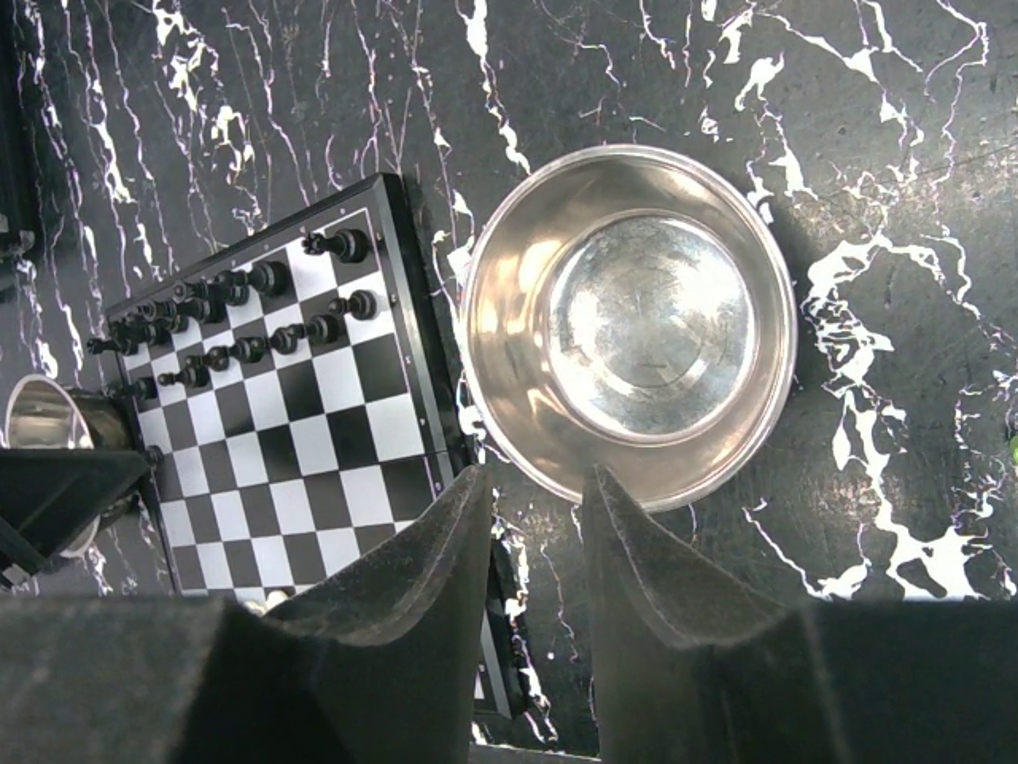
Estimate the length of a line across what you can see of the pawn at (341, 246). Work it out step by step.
Actual span ≈ 3.2 cm
Edge pixels: (303, 246), (368, 246)
Span in the image = 368 − 303 = 65 px
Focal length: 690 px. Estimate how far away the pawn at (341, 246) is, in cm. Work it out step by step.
Distance = focal length × actual span ÷ span in the image = 690 × 3.2 ÷ 65 = 34.0 cm
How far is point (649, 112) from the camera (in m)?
0.28
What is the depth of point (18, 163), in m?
0.53
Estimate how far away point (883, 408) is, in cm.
25.2
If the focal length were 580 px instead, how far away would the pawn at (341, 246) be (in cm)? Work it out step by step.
Distance = focal length × actual span ÷ span in the image = 580 × 3.2 ÷ 65 = 28.6 cm
